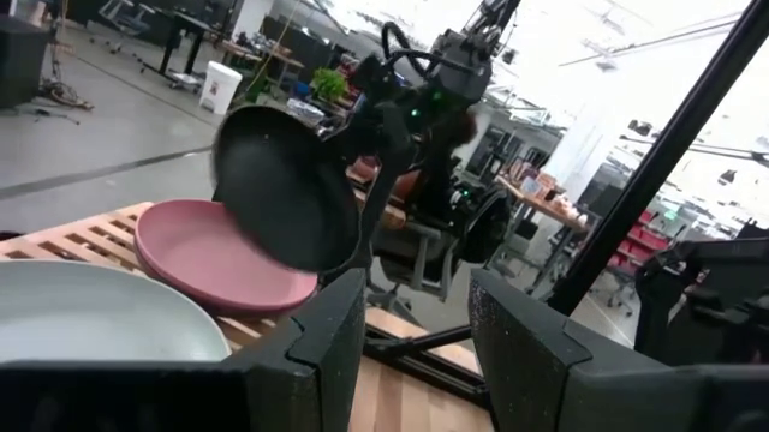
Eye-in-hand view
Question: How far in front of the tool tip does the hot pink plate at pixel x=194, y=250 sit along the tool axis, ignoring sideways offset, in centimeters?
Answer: Around 29.9cm forward.

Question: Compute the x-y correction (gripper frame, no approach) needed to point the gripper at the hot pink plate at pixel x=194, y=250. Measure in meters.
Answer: Shift 0.228m to the left and 0.126m down.

